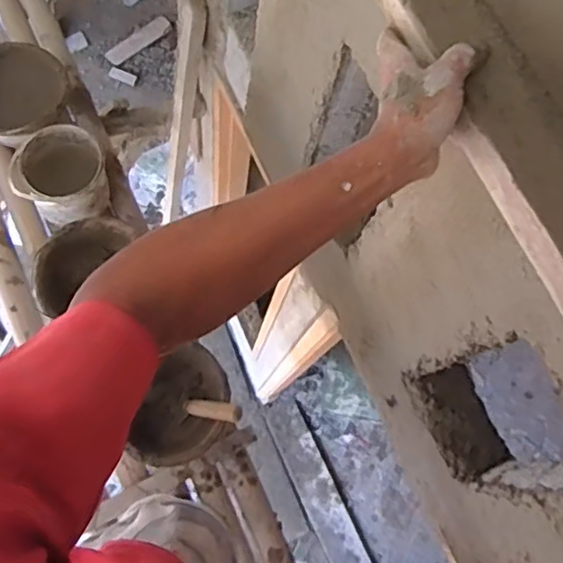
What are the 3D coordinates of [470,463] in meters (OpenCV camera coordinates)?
(0.288, 0.277, 1.031)

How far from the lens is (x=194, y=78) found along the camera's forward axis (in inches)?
60.02

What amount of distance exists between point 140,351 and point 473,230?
1.395 feet

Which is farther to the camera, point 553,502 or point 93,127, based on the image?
point 93,127

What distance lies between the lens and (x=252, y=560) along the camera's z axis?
141.3 centimetres

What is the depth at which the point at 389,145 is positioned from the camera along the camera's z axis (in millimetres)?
439

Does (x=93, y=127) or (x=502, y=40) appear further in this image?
(x=93, y=127)

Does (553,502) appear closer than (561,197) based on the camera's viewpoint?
No

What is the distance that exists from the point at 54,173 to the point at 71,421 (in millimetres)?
1238

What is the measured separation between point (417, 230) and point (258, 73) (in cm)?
55.9

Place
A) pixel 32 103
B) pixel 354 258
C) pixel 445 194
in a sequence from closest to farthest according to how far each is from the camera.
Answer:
pixel 445 194 < pixel 354 258 < pixel 32 103

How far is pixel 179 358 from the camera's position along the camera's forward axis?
1381 mm

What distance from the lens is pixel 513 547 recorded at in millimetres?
917

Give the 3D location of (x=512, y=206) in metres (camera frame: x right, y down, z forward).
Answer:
(0.170, -0.057, 0.474)

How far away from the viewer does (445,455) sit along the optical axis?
1.039m

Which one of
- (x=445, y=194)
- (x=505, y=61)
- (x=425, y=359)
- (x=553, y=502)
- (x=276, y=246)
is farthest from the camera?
(x=425, y=359)

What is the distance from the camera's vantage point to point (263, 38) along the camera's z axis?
1.048m

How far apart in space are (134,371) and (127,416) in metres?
0.024

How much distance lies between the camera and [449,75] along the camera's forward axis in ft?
1.445

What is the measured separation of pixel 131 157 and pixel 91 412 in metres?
1.513

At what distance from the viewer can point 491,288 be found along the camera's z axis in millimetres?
671

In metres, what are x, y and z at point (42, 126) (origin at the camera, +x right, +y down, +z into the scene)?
(-0.562, -0.364, 1.384)

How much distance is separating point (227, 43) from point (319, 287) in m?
0.568
